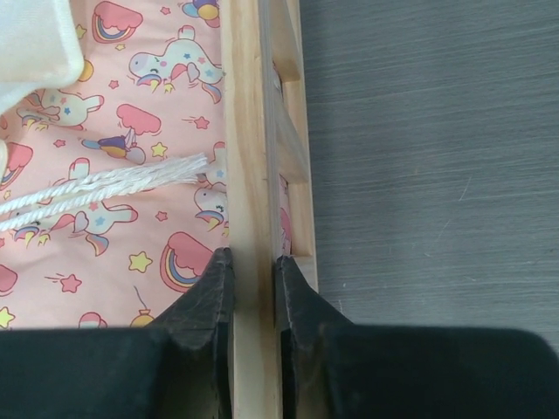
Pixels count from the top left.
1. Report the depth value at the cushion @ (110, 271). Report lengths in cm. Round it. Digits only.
19
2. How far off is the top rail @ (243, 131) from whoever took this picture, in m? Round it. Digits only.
0.14
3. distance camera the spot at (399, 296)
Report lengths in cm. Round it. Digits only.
41
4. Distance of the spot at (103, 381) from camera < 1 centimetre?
no
